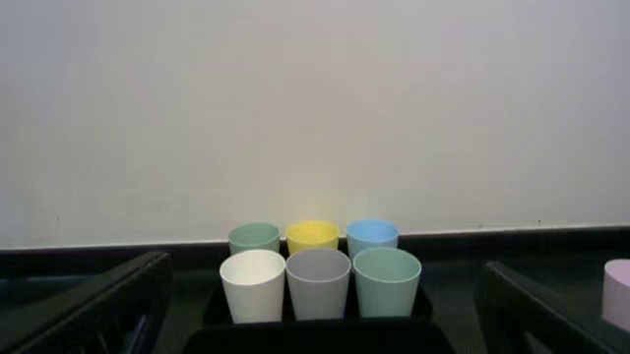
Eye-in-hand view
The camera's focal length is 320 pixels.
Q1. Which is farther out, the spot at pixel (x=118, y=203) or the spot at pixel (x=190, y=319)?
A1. the spot at pixel (x=118, y=203)

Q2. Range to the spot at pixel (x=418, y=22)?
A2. 452 millimeters

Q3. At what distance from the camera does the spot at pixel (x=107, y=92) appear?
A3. 484 millimeters

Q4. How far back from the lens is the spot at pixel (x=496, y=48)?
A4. 467 millimeters

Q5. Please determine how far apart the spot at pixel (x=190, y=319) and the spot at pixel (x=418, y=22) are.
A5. 521 millimeters

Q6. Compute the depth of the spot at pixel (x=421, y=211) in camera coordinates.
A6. 525 millimeters

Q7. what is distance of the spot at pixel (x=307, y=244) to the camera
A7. 430 millimeters

